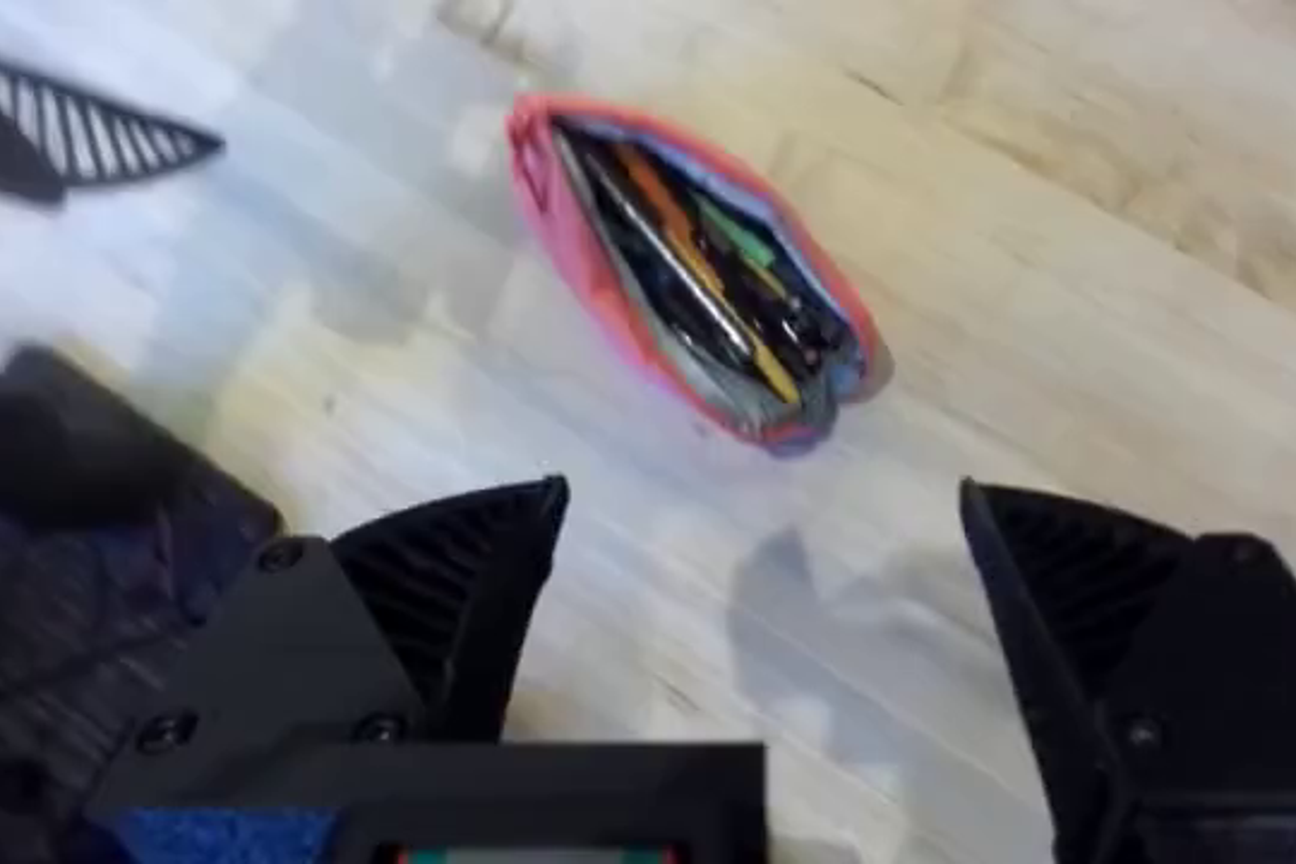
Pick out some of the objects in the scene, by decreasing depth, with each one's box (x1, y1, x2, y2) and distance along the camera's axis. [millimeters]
1. orange pencil: [614, 142, 802, 406], 441 mm
2. green pen: [691, 194, 775, 269], 439 mm
3. pink pencil case: [506, 94, 881, 446], 423 mm

